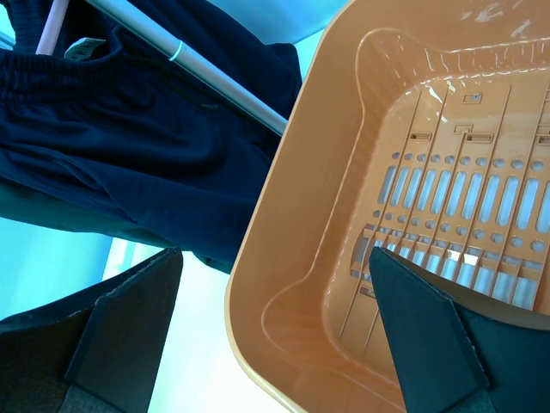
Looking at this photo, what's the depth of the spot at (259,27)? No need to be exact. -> 656 mm
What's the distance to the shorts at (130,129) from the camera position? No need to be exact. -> 359 mm
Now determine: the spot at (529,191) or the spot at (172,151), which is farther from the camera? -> the spot at (172,151)
